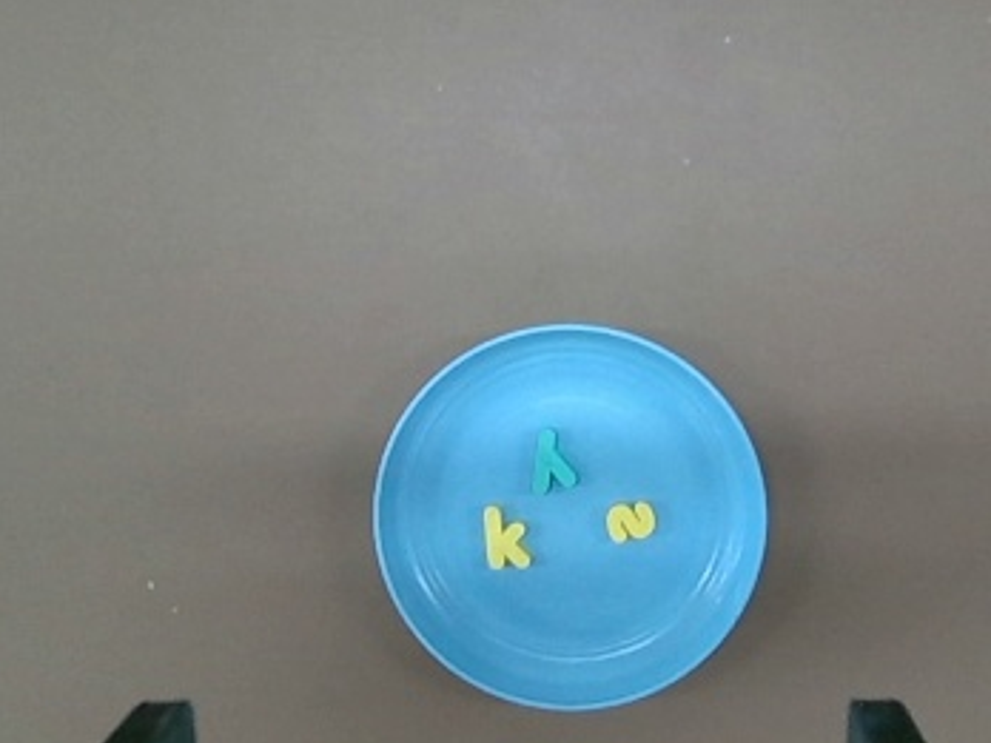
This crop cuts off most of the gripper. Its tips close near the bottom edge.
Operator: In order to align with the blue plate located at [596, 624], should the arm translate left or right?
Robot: right
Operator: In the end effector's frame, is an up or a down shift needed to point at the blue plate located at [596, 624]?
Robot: down
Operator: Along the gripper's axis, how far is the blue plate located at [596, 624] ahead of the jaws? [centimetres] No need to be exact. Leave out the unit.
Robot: 40
